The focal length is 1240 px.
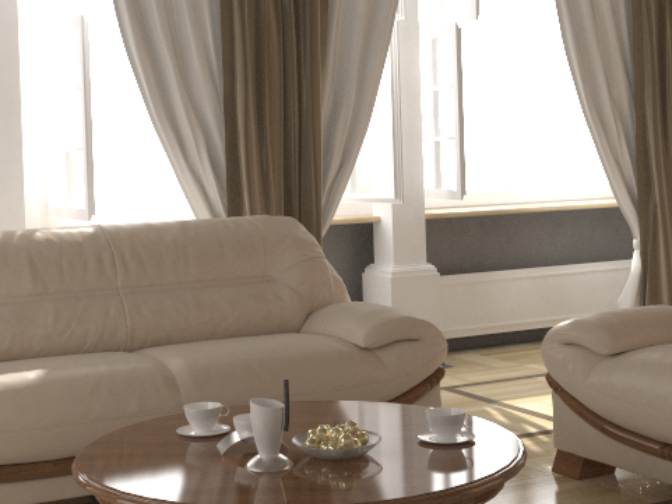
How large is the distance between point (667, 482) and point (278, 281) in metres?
1.67

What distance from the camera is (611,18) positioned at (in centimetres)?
657

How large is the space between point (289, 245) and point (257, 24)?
46.9 inches

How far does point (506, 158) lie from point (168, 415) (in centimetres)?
383

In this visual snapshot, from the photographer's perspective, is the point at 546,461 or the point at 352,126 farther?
the point at 352,126

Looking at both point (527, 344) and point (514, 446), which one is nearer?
point (514, 446)

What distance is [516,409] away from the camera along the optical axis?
5.49m

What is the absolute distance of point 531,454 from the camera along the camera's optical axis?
185 inches

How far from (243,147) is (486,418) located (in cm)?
158

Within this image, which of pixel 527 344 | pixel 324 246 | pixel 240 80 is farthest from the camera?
pixel 527 344

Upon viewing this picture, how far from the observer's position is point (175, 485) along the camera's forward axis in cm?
291

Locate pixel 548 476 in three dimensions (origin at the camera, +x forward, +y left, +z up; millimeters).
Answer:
(4395, -735, -777)

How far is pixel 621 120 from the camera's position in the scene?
6716 millimetres

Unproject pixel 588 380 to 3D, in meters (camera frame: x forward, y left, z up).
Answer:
(4.20, -0.84, -0.42)

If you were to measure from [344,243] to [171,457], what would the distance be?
364 cm

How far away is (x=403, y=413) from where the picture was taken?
3.62 meters

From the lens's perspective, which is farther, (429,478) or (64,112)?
(64,112)

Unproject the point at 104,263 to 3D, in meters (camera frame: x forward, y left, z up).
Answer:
(4.59, 0.86, -0.04)

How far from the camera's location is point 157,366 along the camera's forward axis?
412 centimetres

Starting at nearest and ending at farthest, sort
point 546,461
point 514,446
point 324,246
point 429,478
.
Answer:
1. point 429,478
2. point 514,446
3. point 546,461
4. point 324,246

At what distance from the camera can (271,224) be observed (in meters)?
5.02

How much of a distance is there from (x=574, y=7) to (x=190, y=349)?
128 inches

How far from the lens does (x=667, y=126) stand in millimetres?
6677
